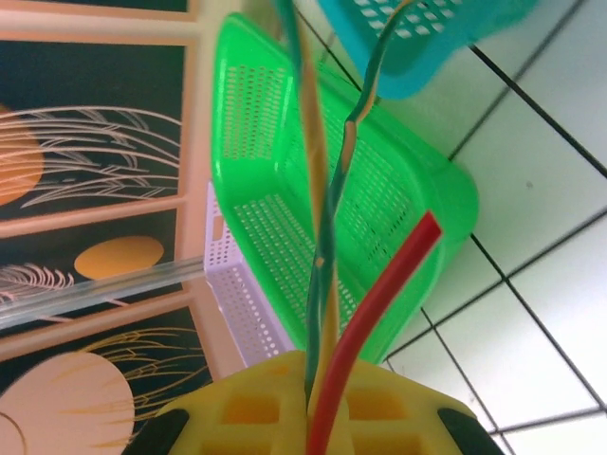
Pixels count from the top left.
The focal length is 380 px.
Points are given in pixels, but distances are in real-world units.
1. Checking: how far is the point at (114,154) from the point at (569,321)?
0.605 m
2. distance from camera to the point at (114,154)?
0.579 m
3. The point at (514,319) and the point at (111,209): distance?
0.653 m
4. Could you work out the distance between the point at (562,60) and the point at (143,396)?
0.862 m
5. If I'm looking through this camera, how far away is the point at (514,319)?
0.286 m
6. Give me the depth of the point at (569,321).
0.251 m
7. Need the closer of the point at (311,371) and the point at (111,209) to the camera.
The point at (311,371)
